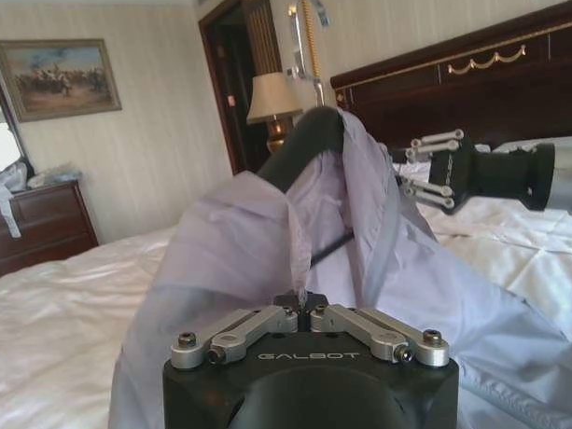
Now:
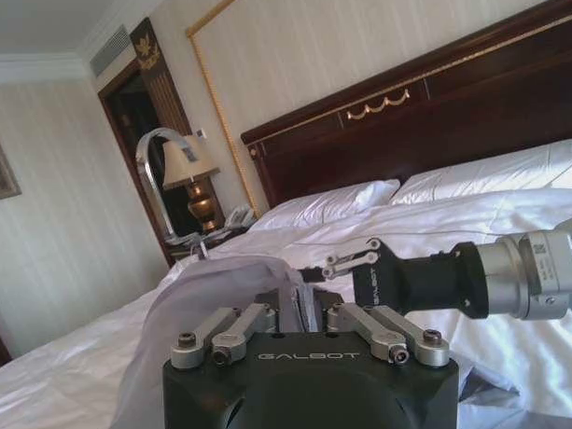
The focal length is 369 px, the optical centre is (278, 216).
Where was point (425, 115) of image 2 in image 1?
[538, 77]
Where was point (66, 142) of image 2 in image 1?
[165, 66]
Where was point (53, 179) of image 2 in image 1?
[149, 100]
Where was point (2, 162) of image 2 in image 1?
[109, 78]
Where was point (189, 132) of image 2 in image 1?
[280, 70]
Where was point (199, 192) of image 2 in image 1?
[279, 131]
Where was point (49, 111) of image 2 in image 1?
[154, 34]
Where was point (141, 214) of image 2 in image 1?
[221, 146]
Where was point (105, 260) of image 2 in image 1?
[184, 183]
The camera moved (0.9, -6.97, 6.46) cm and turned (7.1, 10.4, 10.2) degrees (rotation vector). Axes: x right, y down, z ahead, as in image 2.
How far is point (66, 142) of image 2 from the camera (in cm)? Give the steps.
In image 1: (165, 66)
Lens distortion: small
Without the rotation = (165, 66) rotated by (-7.1, -10.4, -10.2) degrees = (70, 136)
Disparity in y = 136 − 142 = -6 px, too small to triangulate
Depth ≈ 340.0 cm
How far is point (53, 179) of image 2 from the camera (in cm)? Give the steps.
In image 1: (149, 100)
Lens distortion: small
Without the rotation = (149, 100) rotated by (-7.1, -10.4, -10.2) degrees = (57, 172)
Disparity in y = 172 − 179 = -7 px, too small to triangulate
Depth ≈ 328.2 cm
